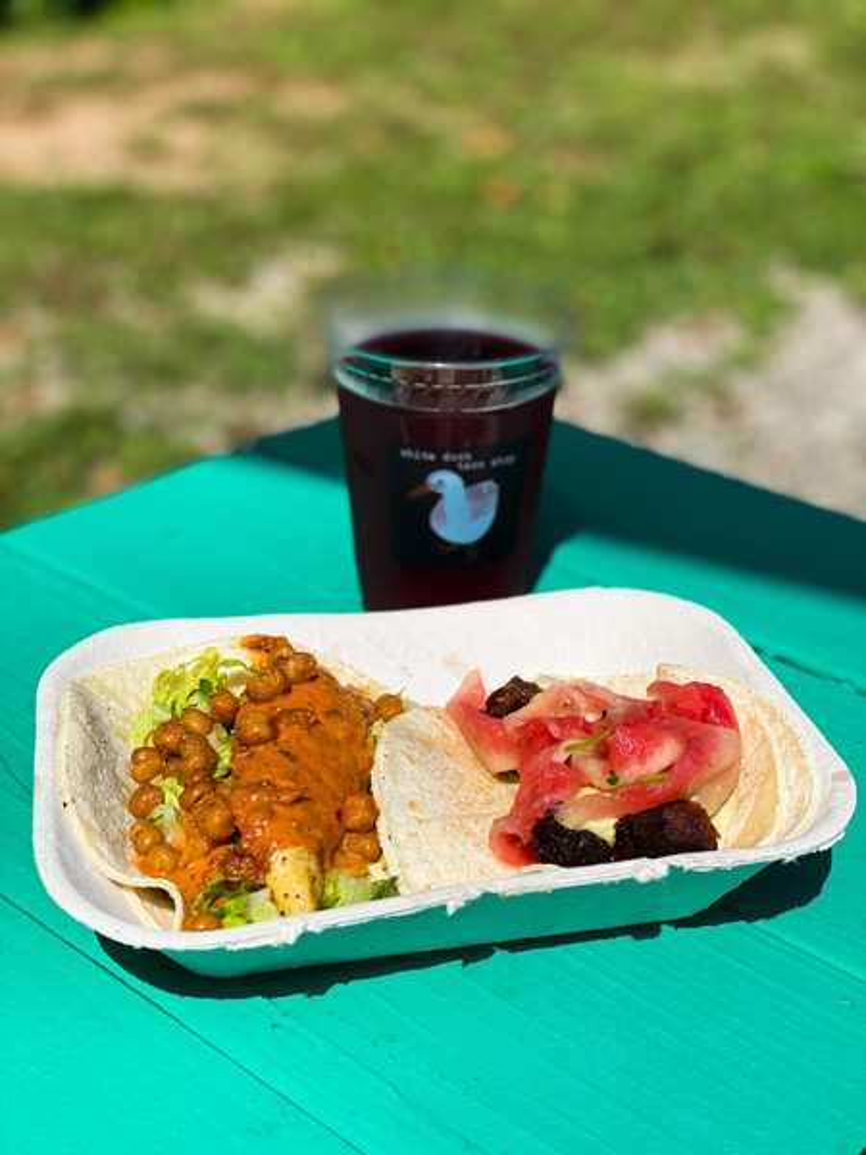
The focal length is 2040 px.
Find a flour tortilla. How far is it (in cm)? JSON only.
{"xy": [474, 797], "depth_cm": 57.8}
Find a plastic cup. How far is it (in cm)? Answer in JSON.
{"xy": [443, 430], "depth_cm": 62.4}
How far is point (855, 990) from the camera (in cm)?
54.6
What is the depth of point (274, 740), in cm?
56.8
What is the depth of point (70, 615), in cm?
69.9
